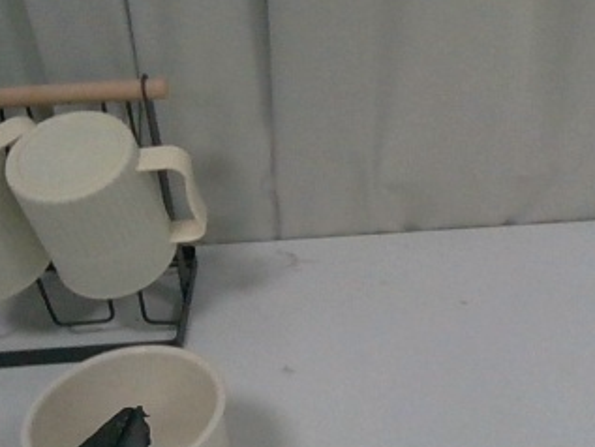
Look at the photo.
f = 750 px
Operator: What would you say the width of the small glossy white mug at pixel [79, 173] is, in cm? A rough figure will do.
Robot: ~10 cm.
